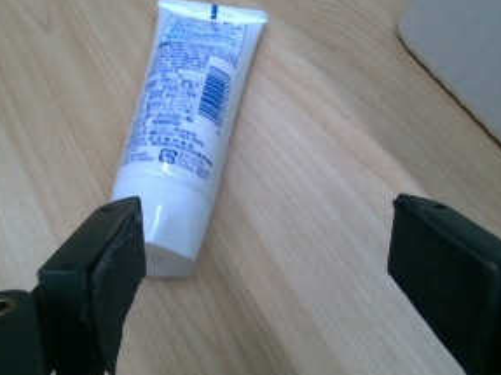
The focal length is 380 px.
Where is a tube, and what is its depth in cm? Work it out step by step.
Position in the image: (184, 131)
Opposite edges: (131, 125), (228, 149)
Span in pixels = sqrt((228 - 131)**2 + (149 - 125)**2) = 100 px
Physical span ~ 4.1 cm
Depth = focal length * physical span / span in pixels = 380 * 4.1 / 100 = 15.6 cm
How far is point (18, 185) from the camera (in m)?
0.173
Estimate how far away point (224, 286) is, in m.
0.158
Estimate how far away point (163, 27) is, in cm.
19.3
